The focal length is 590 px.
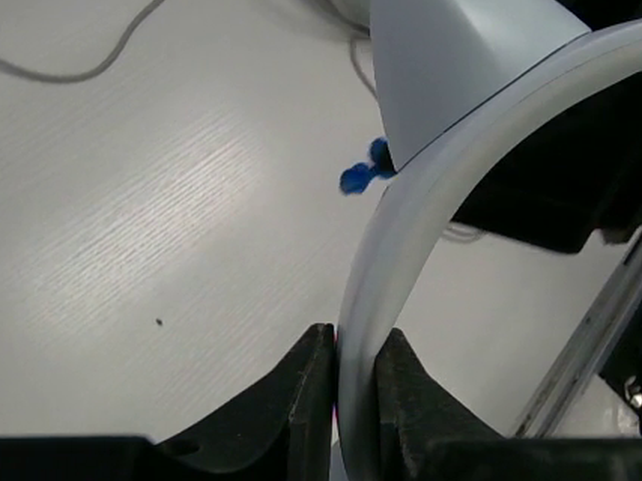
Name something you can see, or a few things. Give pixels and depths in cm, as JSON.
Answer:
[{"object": "white headband", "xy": [495, 99], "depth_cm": 10.9}]

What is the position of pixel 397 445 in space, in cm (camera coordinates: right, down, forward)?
(1.0, 2.6, 7.3)

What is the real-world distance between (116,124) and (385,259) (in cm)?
38.3

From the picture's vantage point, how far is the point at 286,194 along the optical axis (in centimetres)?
47.6

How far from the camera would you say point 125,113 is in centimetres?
45.7

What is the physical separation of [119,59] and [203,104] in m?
0.069

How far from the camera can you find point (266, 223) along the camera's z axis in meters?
0.463

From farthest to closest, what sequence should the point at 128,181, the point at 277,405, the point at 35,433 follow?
1. the point at 128,181
2. the point at 35,433
3. the point at 277,405

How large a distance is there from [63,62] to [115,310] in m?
0.190

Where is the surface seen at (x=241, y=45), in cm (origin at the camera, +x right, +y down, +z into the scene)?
(-6.5, -16.2, 50.8)

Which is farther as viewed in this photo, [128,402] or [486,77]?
[128,402]

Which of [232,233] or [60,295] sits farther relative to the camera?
[232,233]

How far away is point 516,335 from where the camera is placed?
49.8 cm

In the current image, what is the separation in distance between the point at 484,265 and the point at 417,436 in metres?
0.454

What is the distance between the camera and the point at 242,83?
0.497 m

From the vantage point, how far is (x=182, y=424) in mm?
396

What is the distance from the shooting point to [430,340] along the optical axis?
1.547 ft

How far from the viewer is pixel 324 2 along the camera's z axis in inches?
21.62
